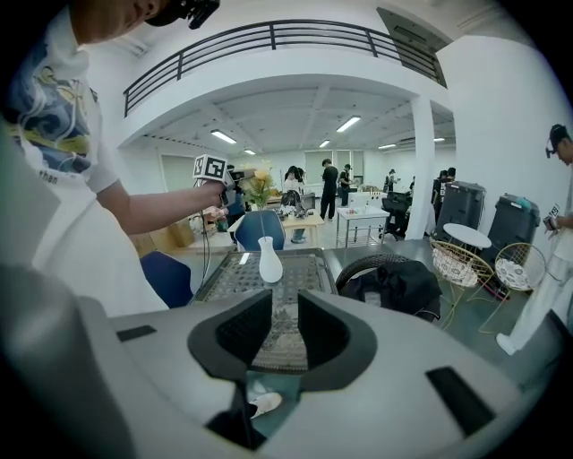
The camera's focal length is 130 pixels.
**Question:** Based on this photo, what's the distance between the vase at pixel column 270, row 261 and pixel column 409, row 225? Tell me briefly.
**Answer:** Estimated: 2.67 metres.

**Question:** Has the vase at pixel column 270, row 261 got more than 1 metre of space between it and the camera? True or false?
**Answer:** False.

**Question:** Pick the nearer of pixel column 189, row 290 and pixel column 361, row 133. Answer in a sentence.
**Answer:** Pixel column 189, row 290 is nearer.

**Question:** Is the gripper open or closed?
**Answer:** It's open

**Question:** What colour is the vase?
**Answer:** White

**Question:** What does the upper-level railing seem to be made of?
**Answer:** It seems to be made of dark painted metal.

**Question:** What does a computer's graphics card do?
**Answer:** It processes and produces the images shown on the screen.

